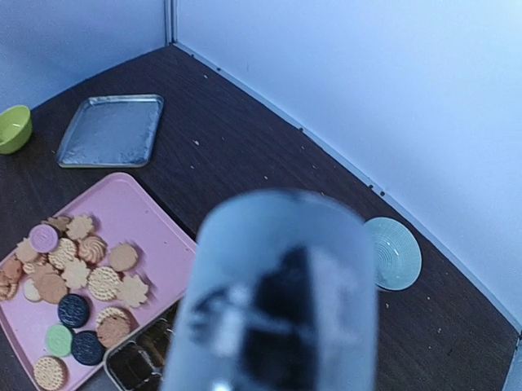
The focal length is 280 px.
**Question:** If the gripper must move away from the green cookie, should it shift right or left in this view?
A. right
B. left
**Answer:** A. right

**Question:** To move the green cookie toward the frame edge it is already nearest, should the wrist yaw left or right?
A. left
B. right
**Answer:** B. right

